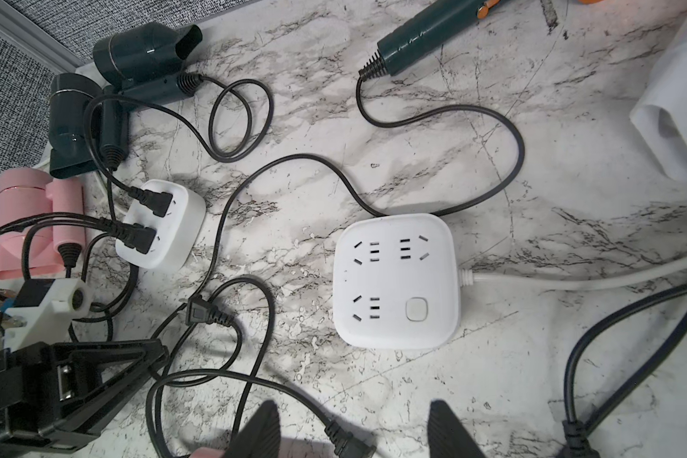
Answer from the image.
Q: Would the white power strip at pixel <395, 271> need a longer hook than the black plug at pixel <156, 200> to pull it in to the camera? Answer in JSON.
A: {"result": "no"}
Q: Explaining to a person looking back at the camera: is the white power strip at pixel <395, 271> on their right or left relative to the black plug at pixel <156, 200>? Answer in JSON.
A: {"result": "left"}
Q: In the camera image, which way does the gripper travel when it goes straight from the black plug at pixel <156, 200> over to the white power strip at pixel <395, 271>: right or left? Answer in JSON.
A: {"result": "right"}
